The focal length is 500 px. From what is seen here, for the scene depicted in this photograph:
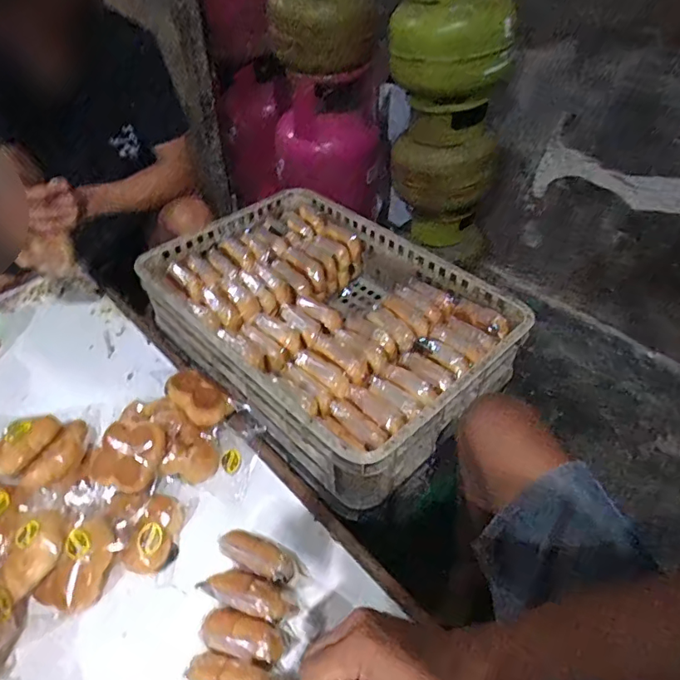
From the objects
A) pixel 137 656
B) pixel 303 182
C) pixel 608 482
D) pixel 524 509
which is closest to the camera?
pixel 524 509

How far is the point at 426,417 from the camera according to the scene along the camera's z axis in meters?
0.66

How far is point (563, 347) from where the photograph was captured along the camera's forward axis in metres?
1.22

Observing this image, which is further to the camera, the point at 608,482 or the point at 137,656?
the point at 608,482

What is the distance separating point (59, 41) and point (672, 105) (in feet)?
3.50

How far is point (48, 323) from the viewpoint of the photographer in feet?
3.31

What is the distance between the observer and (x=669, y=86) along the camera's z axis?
77.0cm

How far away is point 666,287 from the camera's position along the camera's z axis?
116.0 cm

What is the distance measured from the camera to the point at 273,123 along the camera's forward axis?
138.5 cm

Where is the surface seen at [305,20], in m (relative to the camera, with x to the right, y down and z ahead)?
(-0.072, -0.663, 1.040)

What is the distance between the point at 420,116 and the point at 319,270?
1.271 feet

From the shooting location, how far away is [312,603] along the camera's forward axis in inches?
26.25

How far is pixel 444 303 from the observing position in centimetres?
84.3

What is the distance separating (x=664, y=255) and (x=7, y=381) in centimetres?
136.0

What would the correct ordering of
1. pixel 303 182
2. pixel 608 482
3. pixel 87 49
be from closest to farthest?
1. pixel 87 49
2. pixel 608 482
3. pixel 303 182

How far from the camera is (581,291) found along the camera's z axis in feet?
4.17

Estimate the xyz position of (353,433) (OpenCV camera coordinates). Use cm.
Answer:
(1.9, 12.8, 68.5)

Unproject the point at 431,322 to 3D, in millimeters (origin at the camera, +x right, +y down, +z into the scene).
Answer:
(152, -30, 831)

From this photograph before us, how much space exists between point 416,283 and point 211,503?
0.48m

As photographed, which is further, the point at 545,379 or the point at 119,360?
the point at 545,379

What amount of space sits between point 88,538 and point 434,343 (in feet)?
1.80

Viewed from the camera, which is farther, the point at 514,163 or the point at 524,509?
the point at 514,163

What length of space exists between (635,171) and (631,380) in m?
0.47
